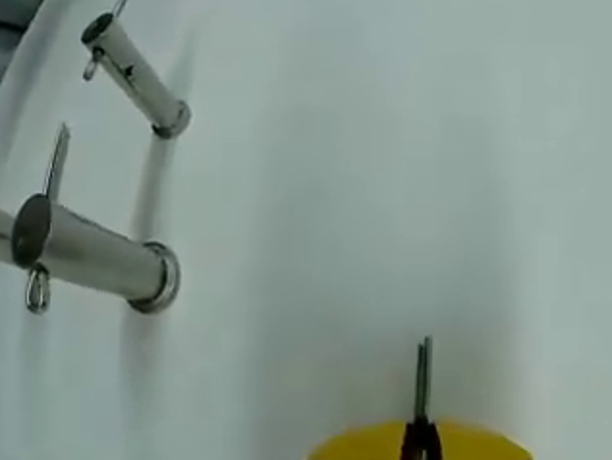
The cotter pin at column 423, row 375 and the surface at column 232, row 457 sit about 71 millimeters from each other.
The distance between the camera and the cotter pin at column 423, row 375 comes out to 119 millimeters.
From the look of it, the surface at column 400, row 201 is 138 millimeters from the camera.
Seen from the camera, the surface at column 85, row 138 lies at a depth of 182 millimeters.
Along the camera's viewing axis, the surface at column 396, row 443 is 95 millimeters out.
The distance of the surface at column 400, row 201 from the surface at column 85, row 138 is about 155 millimeters.
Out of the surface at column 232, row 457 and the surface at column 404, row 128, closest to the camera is the surface at column 232, row 457.
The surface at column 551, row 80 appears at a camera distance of 140 millimeters.
